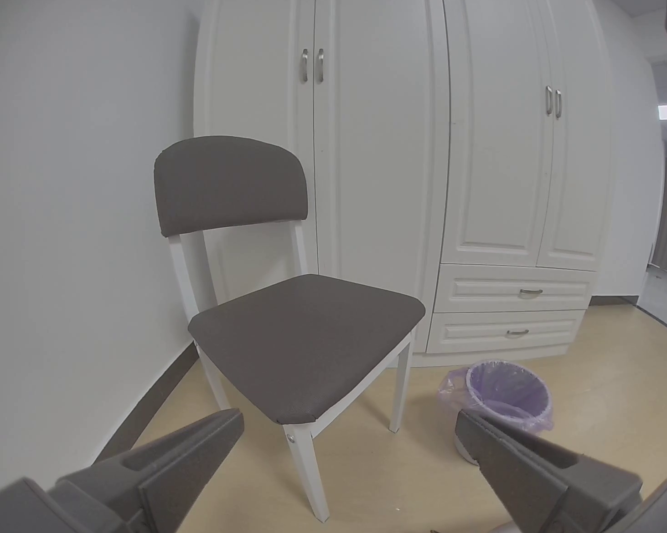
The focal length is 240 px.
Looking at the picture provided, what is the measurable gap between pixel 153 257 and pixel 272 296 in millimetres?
579

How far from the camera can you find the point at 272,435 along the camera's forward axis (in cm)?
59.6

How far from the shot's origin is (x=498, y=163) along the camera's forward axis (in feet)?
2.043

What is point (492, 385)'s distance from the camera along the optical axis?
21.00 inches

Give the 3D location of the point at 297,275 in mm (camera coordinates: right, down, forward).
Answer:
(-108, 26, 715)

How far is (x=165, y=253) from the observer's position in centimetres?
82.3

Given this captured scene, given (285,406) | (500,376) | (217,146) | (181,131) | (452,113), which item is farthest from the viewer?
(181,131)

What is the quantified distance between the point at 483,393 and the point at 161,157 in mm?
973

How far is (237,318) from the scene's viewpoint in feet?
1.417

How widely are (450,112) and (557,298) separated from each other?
82.2 centimetres

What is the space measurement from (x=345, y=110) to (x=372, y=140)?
11.8cm

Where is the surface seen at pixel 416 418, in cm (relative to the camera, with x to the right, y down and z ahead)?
(26.4, 48.4, 63.1)

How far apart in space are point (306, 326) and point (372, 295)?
0.188m

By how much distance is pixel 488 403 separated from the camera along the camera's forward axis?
42.3 centimetres

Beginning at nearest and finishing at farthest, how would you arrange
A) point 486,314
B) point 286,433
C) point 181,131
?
point 286,433 < point 486,314 < point 181,131

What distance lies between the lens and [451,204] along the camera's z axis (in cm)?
67.8

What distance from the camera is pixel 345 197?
2.302ft

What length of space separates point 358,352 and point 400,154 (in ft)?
1.909

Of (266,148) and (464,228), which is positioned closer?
(266,148)

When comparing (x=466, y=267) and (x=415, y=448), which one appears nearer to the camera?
(x=415, y=448)

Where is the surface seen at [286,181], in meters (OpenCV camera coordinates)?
(-0.122, -0.223, 0.610)

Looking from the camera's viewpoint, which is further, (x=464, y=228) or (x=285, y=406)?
(x=464, y=228)

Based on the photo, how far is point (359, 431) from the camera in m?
0.605
